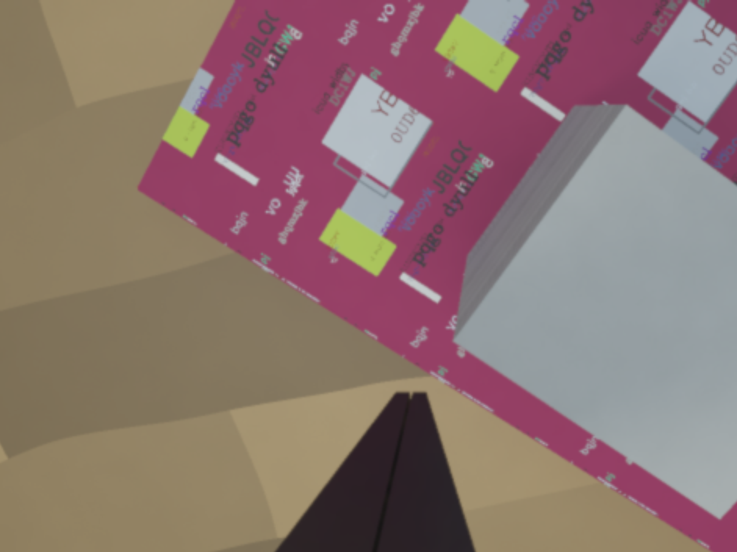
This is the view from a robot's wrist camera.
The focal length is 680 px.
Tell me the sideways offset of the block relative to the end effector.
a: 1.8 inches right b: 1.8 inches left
a: 1.8 inches right

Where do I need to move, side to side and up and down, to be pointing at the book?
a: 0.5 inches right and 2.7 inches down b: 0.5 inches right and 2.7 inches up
b: 0.5 inches right and 2.7 inches up

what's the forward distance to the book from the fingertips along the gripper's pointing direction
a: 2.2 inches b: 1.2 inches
a: 2.2 inches

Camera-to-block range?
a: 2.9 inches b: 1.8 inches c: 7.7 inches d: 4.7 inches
d: 4.7 inches

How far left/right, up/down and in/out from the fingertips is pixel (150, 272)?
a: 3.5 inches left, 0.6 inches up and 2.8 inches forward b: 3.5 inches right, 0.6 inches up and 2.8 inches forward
a: 3.5 inches left, 0.6 inches up and 2.8 inches forward

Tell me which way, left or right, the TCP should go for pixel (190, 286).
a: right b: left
b: left

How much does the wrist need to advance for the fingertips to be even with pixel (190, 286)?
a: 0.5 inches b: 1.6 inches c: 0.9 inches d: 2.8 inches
d: 2.8 inches

